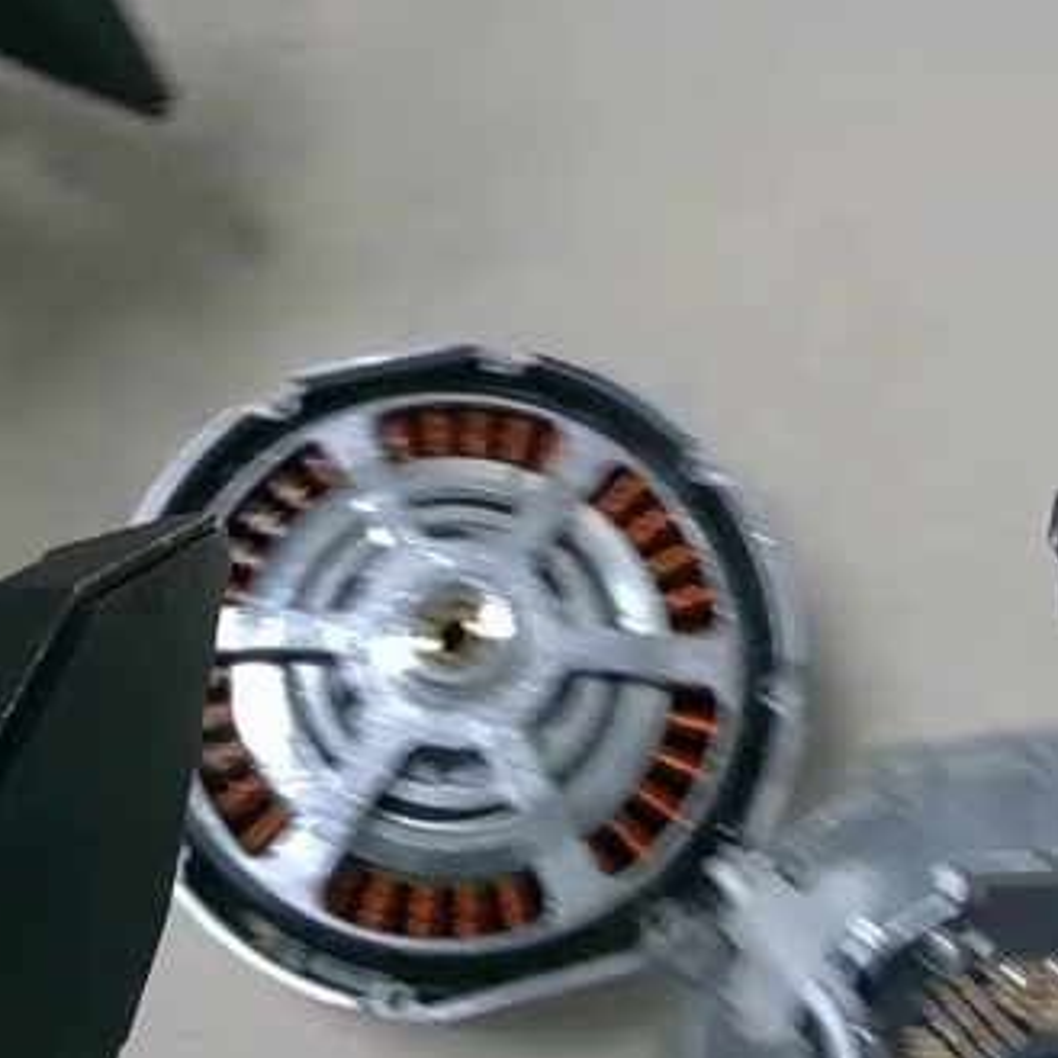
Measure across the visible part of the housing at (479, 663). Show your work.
Actual size ~ 9.3 cm
Edges: (442, 352), (520, 997)
Size in pixels = sqrt((520 - 442)**2 + (997 - 352)**2) = 650 px
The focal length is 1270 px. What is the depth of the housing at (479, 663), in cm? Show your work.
Depth = focal length * actual size / size in pixels = 1270 * 9.3 / 650 = 18.2 cm
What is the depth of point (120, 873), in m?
0.078
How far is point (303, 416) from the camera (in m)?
0.197
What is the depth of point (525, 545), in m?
0.185
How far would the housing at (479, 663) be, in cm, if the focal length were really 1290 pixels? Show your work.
Depth = focal length * actual size / size in pixels = 1290 * 9.3 / 650 = 18.5 cm
